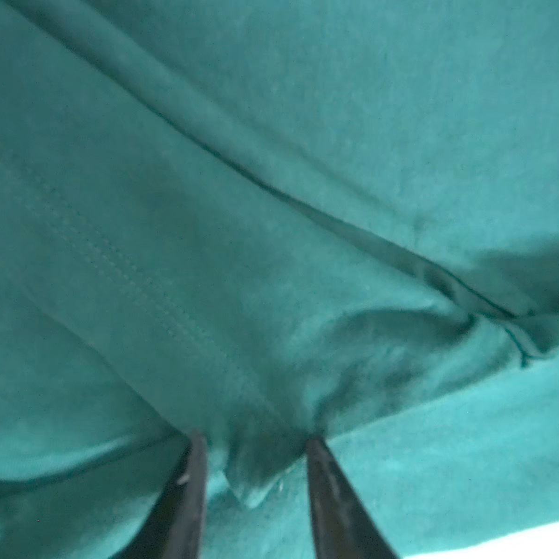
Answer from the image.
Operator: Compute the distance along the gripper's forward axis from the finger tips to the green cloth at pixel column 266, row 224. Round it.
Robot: Approx. 3 centimeters.
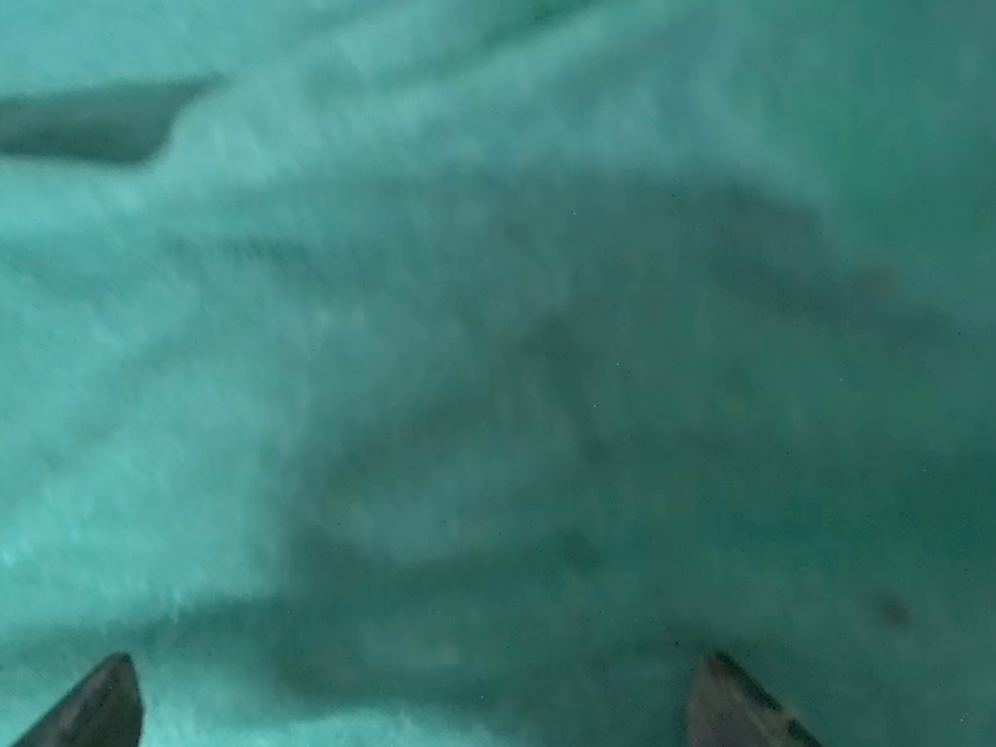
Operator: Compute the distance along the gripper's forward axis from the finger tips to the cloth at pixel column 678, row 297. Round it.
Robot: Approx. 3 centimeters.
